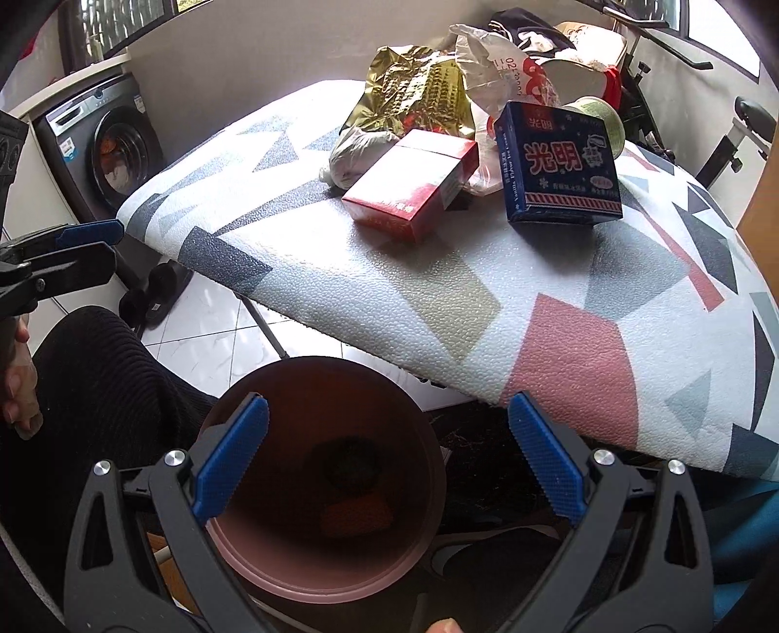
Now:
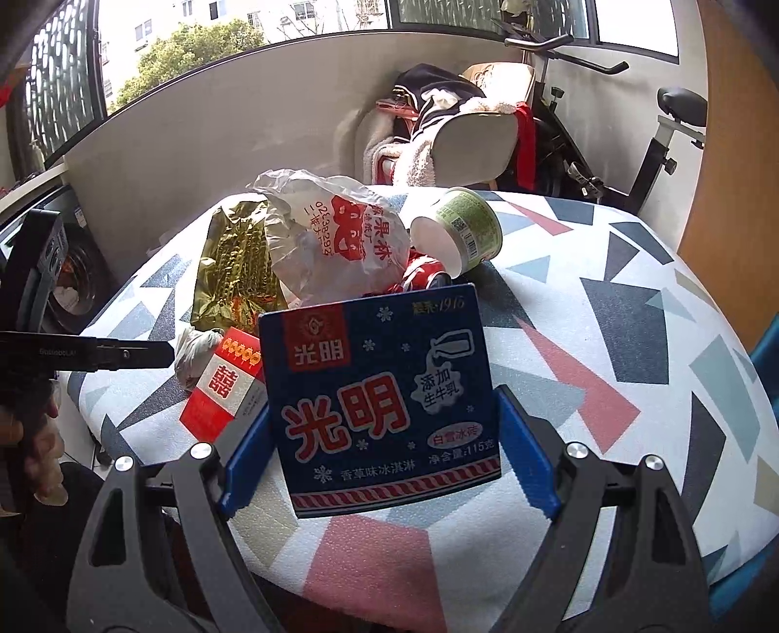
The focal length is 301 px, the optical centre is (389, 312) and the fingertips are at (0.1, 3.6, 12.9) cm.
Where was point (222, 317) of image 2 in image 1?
[392, 127]
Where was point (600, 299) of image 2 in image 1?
[687, 220]
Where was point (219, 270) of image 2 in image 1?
[388, 92]
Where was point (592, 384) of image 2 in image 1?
[692, 265]
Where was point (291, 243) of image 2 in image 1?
[488, 77]
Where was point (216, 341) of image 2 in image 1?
[395, 138]
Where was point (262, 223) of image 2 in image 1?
[449, 61]
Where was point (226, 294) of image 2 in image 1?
[396, 110]
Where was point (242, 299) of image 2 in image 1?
[417, 114]
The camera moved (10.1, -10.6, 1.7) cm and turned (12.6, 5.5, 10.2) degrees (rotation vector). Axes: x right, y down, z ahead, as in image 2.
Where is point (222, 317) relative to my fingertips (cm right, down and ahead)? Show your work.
In image 1: (392, 127)
Lens distortion: too large to triangulate
Estimated depth ≈ 24.2 cm
Right of the camera ≈ -15.2 cm
Down from the camera ≈ 0.5 cm
Offset = (right, down, depth) - fingertips = (-15.2, 0.5, 24.2) - (0.1, 3.6, 12.9) = (-15.3, -3.1, 11.3) cm
Would closing now pinch that exact spot? no
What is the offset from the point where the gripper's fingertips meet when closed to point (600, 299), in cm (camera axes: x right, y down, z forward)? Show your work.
In image 1: (687, 220)
Lens distortion: too large to triangulate
Estimated depth ≈ 25.4 cm
Right of the camera ≈ 21.7 cm
Down from the camera ≈ -1.3 cm
Offset = (right, down, depth) - fingertips = (21.7, -1.3, 25.4) - (0.1, 3.6, 12.9) = (21.6, -4.9, 12.5) cm
Would closing now pinch that exact spot? no
